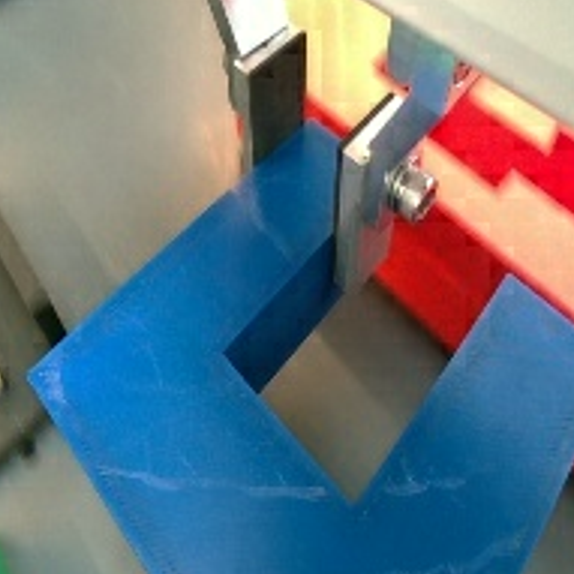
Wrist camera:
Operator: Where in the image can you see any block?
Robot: (244, 449)
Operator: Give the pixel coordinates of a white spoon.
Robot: I'd need a view that shows the white spoon, and this one doesn't.
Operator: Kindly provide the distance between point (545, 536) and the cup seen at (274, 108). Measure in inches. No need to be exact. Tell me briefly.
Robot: I can't tell, because I don't see any cup.
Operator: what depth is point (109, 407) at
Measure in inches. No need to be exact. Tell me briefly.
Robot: 4 in from the camera.
